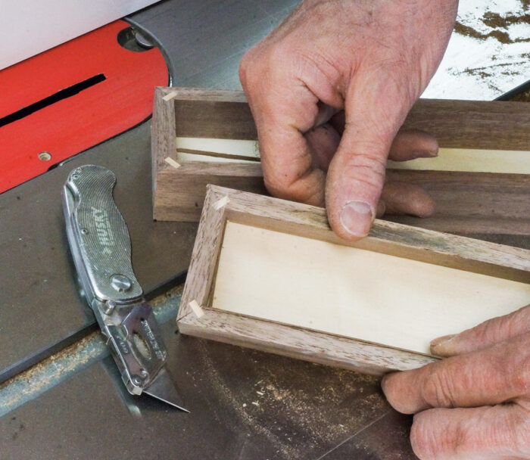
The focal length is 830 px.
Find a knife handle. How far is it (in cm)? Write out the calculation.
Location: (99, 236)
Opposite edges: (81, 166), (117, 303)
Size in pixels = √((117 - 81)² + (303 - 166)²) = 142 px
Real size ≈ 8.6 cm
Depth = focal length × real size / size in pixels = 830 × 8.6 / 142 = 50.3 cm
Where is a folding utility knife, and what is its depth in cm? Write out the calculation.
Location: (114, 283)
Opposite edges: (76, 169), (178, 408)
Size in pixels = √((178 - 76)² + (408 - 169)²) = 260 px
Real size ≈ 15.3 cm
Depth = focal length × real size / size in pixels = 830 × 15.3 / 260 = 48.8 cm
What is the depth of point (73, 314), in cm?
49.9
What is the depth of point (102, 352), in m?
0.499
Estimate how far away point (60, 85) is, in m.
0.606
